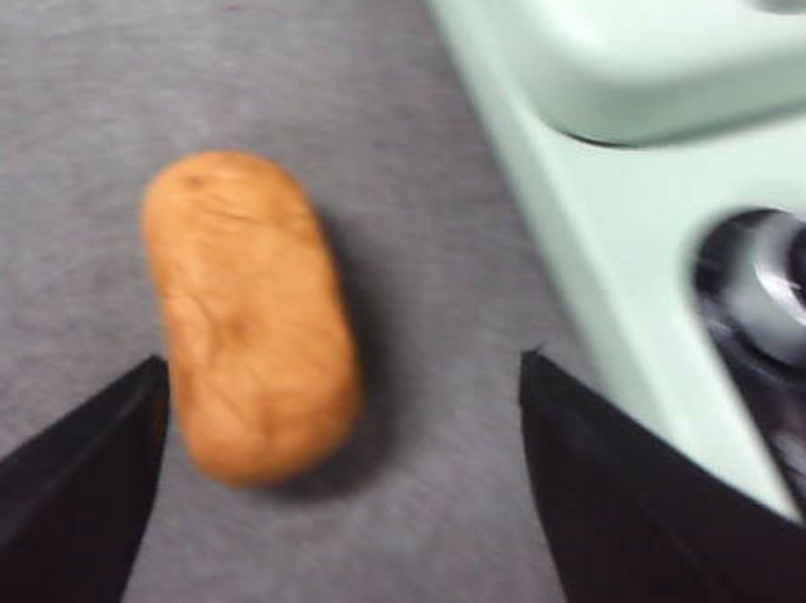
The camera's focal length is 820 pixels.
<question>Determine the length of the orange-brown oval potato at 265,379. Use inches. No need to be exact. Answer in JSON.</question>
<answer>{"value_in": 4}</answer>
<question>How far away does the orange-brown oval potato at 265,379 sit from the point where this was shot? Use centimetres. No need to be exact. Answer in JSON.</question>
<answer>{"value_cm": 20}</answer>
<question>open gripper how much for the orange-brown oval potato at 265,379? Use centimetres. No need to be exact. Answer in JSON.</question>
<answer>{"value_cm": 4}</answer>
